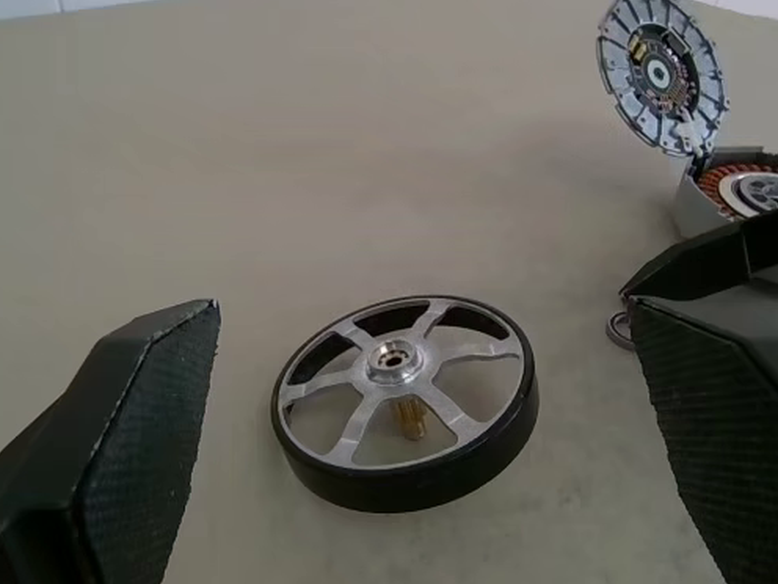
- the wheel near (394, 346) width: 3.0 inches
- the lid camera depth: 11.2 inches
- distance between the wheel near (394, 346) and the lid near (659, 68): 7.7 inches
